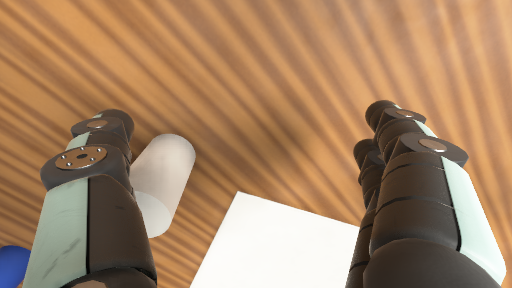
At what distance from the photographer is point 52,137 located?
0.23m

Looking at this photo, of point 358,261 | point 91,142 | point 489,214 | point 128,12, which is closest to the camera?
point 358,261

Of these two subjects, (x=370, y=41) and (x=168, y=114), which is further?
(x=168, y=114)

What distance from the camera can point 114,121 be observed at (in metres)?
0.12

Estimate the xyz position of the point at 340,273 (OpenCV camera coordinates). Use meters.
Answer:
(0.145, 0.222, 0.365)

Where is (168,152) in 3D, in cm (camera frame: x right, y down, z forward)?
(-8.2, 0.8, 20.1)

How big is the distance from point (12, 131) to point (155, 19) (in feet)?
0.65

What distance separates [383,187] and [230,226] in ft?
0.85

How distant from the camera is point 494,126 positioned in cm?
23.9

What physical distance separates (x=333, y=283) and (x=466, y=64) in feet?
1.23

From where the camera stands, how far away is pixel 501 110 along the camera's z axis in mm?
230

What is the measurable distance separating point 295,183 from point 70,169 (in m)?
0.23

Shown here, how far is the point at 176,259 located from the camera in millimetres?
336

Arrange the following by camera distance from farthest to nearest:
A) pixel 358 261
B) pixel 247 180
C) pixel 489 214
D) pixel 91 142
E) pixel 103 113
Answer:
pixel 489 214 → pixel 247 180 → pixel 103 113 → pixel 91 142 → pixel 358 261

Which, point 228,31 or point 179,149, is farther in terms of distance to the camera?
point 179,149

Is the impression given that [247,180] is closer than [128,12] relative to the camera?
No

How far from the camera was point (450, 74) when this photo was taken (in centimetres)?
20.9

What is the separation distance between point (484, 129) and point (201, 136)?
1.040 feet

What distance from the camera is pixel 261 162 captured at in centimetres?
25.2

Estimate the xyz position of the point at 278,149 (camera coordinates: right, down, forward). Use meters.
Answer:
(0.026, 0.006, 0.244)

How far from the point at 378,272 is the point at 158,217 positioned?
0.15 m

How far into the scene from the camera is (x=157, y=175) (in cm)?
17.2

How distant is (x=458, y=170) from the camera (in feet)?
0.23
